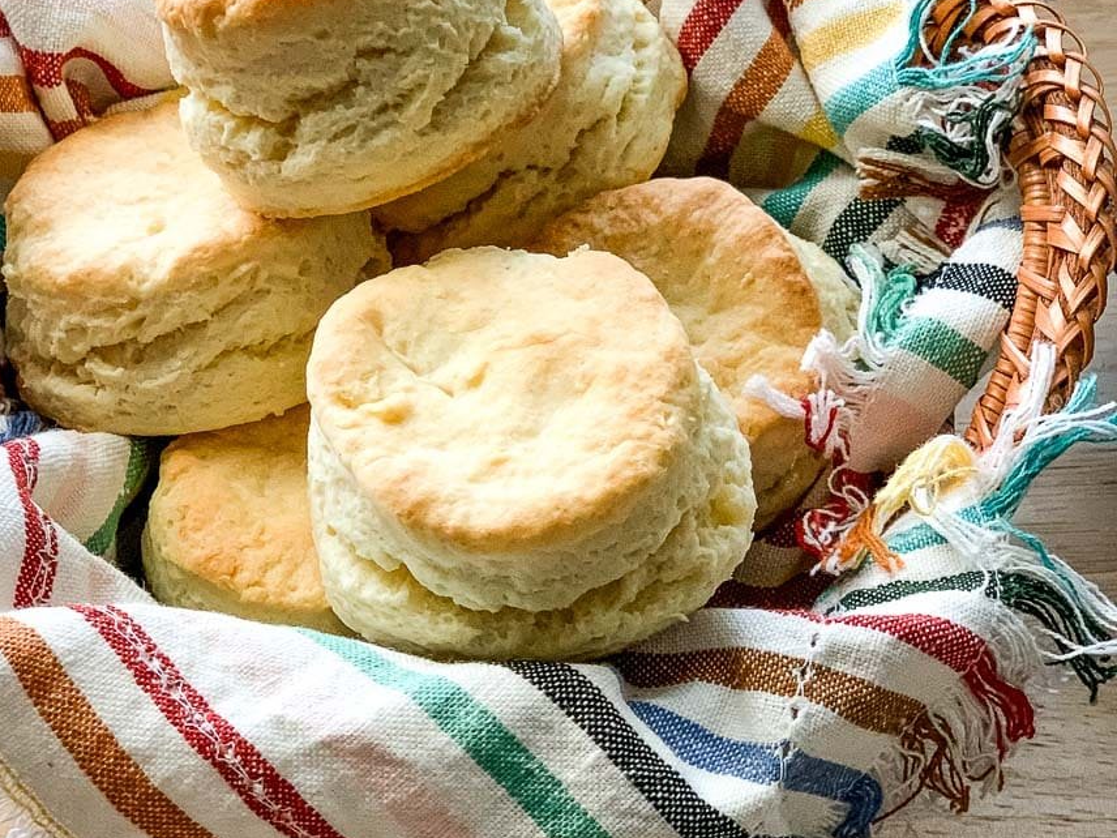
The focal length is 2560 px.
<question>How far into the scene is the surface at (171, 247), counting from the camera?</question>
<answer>~17.3 inches.</answer>
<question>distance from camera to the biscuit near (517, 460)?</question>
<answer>~15.8 inches.</answer>
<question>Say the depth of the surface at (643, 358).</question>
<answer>~15.9 inches.</answer>
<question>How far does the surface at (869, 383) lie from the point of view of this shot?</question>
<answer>~17.2 inches.</answer>
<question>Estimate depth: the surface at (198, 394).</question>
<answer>~17.5 inches.</answer>
